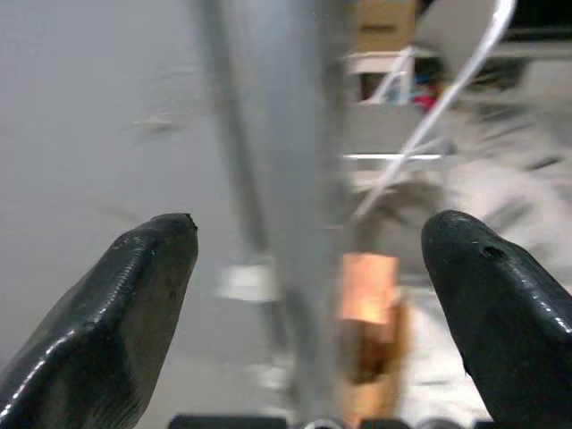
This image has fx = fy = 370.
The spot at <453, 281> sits 3.4 inches from the camera.
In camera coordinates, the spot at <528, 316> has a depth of 2.5 inches.
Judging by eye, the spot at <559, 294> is 2.5 inches from the camera.
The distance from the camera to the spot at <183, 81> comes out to 6.6 inches.
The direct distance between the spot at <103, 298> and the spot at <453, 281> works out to 3.0 inches.
